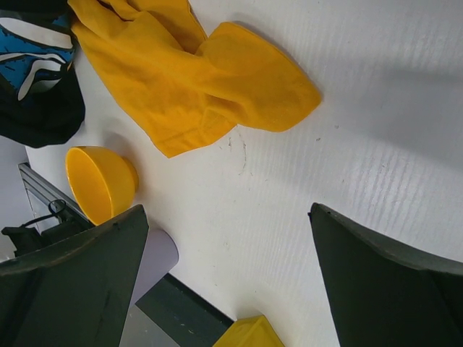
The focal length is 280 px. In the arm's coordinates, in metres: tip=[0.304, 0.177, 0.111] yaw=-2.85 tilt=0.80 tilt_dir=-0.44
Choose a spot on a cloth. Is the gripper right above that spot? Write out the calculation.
Cloth: pixel (158, 45)
Going straight down, the gripper lands at: (305, 159)
Gap right in the picture ≈ -0.114 m
Gap up in the picture ≈ 0.084 m
Picture right, in the arm's axes = (cos(yaw), sin(yaw)) = (cos(-2.85), sin(-2.85)) = (-0.958, -0.287)
Picture up, in the arm's axes = (-sin(yaw), cos(yaw)) = (0.287, -0.958)
Move = gap right × picture right + gap up × picture up = -0.114 × (-0.958, -0.287) + 0.084 × (0.287, -0.958) = (0.133, -0.048) m
New position = tip + move = (0.304, 0.177) + (0.133, -0.048) = (0.437, 0.129) m
Distance to move = √(0.133² + (-0.048)²) = 0.141 m
Lined up (within 0.02 m)? 0.141 ≥ 0.02, so no
